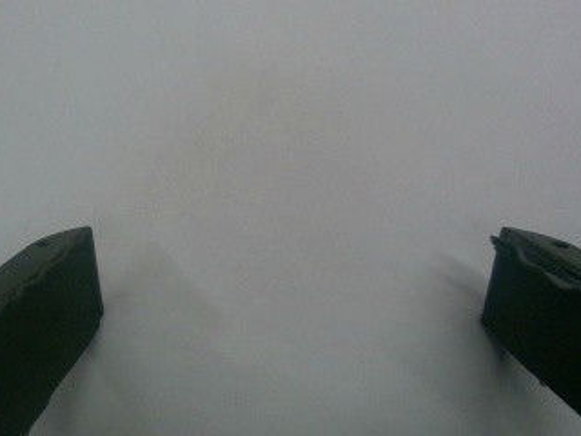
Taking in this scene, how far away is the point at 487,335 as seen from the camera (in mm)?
97

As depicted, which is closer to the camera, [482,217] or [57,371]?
[57,371]

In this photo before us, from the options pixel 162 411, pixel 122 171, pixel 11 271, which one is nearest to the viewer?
pixel 11 271

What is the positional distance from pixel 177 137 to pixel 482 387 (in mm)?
101

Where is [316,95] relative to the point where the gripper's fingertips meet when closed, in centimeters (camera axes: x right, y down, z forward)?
(0.9, -4.7, 1.3)

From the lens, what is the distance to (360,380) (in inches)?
3.53

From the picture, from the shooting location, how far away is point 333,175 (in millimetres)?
113

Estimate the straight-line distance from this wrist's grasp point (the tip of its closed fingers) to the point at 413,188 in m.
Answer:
0.039

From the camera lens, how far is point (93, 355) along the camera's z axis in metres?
0.086

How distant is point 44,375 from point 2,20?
13.5 cm

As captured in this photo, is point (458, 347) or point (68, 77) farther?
point (68, 77)

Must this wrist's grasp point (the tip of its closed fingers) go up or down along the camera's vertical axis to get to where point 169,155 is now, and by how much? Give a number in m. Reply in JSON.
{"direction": "up", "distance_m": 0.027}

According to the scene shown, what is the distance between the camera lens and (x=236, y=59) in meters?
0.131

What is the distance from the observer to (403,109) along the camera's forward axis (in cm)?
12.6

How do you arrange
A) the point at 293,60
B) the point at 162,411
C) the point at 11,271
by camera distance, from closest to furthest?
the point at 11,271 → the point at 162,411 → the point at 293,60

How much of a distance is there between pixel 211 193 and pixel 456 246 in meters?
0.066

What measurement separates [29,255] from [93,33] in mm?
99

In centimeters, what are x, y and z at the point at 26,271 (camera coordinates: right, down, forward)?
(-4.2, 0.9, 5.9)

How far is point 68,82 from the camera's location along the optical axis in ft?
0.396

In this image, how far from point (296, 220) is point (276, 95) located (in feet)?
0.146

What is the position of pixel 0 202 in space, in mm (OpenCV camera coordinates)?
(-79, -4, 100)

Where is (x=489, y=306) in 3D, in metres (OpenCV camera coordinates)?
(0.044, 0.020, 0.091)

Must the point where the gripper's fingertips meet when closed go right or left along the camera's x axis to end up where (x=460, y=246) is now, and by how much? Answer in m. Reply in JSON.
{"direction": "right", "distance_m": 0.045}

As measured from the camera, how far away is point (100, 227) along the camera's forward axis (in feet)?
0.328

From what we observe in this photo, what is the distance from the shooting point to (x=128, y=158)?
110mm

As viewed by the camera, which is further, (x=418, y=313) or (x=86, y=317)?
(x=418, y=313)
